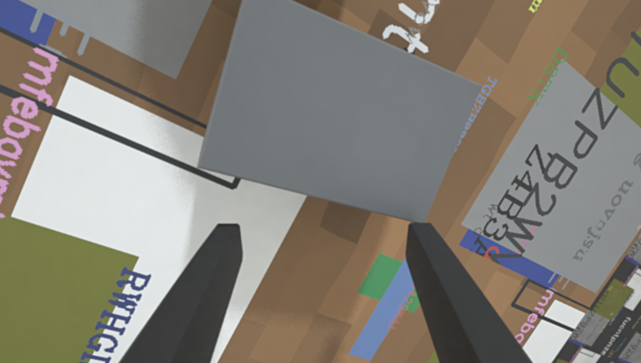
the surface at (133, 206) depth estimate - 131mm.
the block near (333, 112) distance to camera - 102mm.
estimated depth of the surface at (522, 316) - 206mm.
